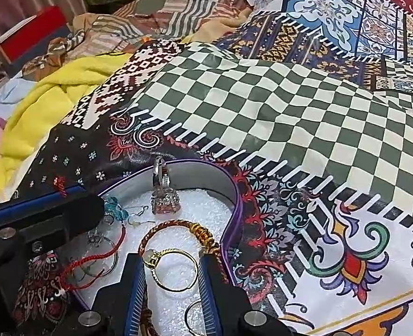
**Distance between the purple-rimmed box at pixel 237,206 and the pink stone at pixel 164,201 please
Measure in meters.**
0.038 m

**I'm wondering how far the patchwork bedspread at pixel 293,107 is from the surface at 334,132. Measure in meters.**
0.038 m

**is the patchwork bedspread at pixel 293,107 nearer to camera compared to the surface at 378,236**
No

**How far apart are the surface at 378,236 and the surface at 111,11 in real space, point to point (meters)?**
1.637 m

**camera to the pink stone at pixel 164,201 longer than camera to the surface at 334,132?**
No

**Is the surface at 206,270 nearer the camera than the surface at 285,285, or is it the reverse?**
The surface at 206,270

**What's the depth to the purple-rimmed box at pixel 237,206 (meters)?**
0.138 m

**Straight-line distance, the surface at 188,5 to the surface at 73,197 (meters)?**
0.876 m

